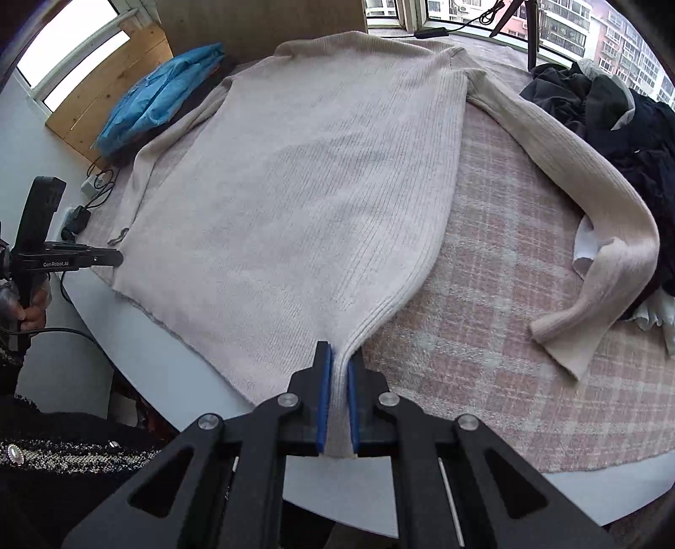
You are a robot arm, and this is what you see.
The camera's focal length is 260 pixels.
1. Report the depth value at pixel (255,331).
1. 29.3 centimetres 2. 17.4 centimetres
2
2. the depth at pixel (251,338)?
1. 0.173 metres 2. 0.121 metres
1
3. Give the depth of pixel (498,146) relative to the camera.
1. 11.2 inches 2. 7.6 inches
2
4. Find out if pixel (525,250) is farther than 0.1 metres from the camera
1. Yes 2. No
1
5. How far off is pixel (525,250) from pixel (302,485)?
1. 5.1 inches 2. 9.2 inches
2
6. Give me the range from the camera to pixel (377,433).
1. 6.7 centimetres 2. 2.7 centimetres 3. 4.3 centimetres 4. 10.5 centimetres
1
